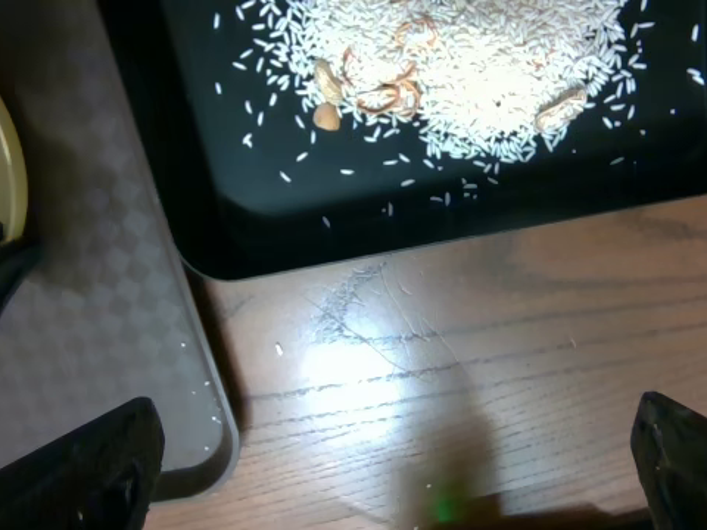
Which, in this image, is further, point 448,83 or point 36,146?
point 36,146

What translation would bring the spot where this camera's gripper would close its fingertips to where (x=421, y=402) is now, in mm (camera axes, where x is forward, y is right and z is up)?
(187, 34, -47)

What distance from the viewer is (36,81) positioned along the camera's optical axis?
25.4 cm

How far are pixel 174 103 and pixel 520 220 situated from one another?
178 mm

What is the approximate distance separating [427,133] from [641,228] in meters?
0.124

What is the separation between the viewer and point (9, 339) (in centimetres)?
29.8

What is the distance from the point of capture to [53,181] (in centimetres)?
26.8

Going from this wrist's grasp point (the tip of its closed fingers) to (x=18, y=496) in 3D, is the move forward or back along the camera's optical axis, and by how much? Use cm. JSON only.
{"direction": "back", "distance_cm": 2.7}

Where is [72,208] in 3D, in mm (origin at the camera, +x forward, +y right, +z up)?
(270, -152, 31)

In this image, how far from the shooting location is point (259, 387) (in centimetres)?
29.2

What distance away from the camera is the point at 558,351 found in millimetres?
263

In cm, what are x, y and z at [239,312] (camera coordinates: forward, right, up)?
(28.0, -6.5, -2.7)

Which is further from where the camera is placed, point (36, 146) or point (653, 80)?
point (36, 146)

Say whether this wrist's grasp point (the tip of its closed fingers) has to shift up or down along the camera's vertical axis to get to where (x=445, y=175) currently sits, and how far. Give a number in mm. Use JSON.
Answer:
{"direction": "up", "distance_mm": 80}

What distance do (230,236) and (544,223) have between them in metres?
0.160

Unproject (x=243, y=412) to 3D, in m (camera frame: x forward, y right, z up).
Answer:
(0.298, -0.067, -0.091)

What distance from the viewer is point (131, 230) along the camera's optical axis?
27.0 centimetres

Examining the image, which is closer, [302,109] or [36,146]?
[302,109]

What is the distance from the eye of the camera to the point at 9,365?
0.303 m

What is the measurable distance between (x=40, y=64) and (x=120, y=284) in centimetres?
12.0

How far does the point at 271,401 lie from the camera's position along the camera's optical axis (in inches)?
11.56

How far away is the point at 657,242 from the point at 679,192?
4.2 centimetres

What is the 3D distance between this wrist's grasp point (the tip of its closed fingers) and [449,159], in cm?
17.4

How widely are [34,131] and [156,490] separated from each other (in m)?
0.223

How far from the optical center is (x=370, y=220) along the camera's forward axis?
0.827 ft
